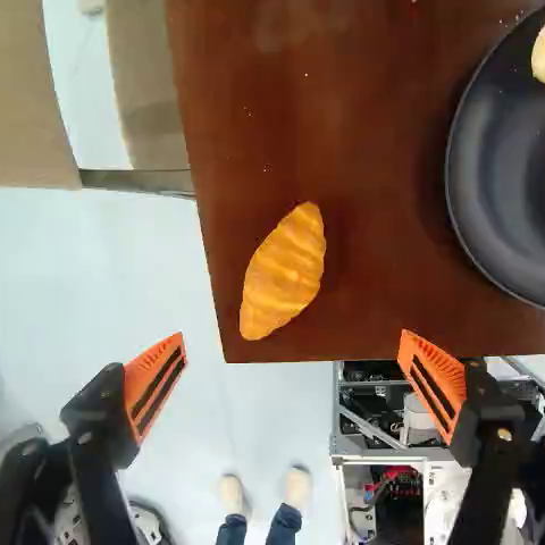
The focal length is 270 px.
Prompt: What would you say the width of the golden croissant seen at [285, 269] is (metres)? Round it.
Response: 0.07 m

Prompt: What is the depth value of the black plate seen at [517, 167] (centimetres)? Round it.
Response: 22 cm

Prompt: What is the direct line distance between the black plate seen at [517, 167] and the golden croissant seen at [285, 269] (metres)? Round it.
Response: 0.21 m

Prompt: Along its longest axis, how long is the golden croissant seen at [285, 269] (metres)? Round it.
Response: 0.12 m

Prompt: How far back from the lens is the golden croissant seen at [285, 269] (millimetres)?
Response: 236 mm

